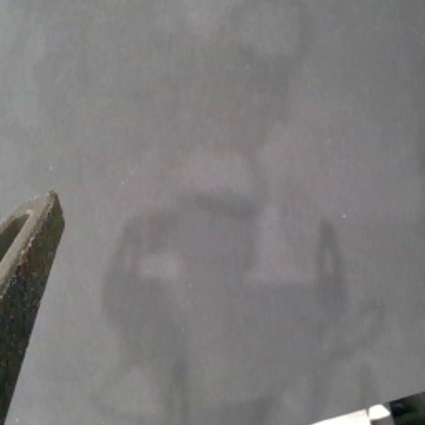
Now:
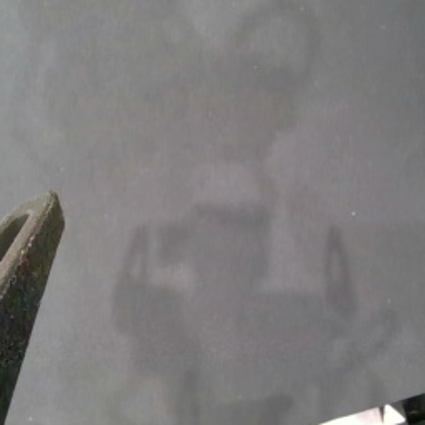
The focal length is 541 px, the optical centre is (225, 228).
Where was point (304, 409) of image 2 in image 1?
[294, 410]
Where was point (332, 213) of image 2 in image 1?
[323, 215]
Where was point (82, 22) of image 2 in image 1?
[71, 18]
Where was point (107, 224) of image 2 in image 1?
[95, 225]
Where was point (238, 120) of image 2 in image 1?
[229, 120]
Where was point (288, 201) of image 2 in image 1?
[278, 203]
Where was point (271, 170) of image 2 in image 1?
[262, 171]
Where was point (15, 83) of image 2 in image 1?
[3, 80]
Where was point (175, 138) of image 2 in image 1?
[165, 138]
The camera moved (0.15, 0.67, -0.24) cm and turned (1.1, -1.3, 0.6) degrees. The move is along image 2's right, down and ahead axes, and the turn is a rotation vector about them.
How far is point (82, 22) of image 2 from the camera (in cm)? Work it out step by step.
In image 1: (71, 18)
Lens distortion: small
With the camera's turn undone = (71, 18) rotated by (-1.1, 1.3, -0.6) degrees = (83, 33)
Disparity in y = 33 - 22 = 11 px
Pixels from centre = 33 - 228 = -195 px
Depth = (focal length * move down - pixels from centre * move ahead) / disparity = (541 * 0.67 - (-195) * (-0.24)) / 11 = (362.47 - 46.8) / 11 = 315.67 / 11 = 28.7 cm
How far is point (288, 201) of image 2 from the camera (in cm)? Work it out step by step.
In image 1: (278, 203)
Lens distortion: small
With the camera's turn undone = (278, 203) rotated by (-1.1, 1.3, -0.6) degrees = (290, 213)
Disparity in y = 213 - 201 = 12 px
Pixels from centre = 213 - 228 = -15 px
Depth = (focal length * move down - pixels from centre * move ahead) / disparity = (541 * 0.67 - (-15) * (-0.24)) / 12 = (362.47 - 3.6) / 12 = 358.87 / 12 = 29.9 cm
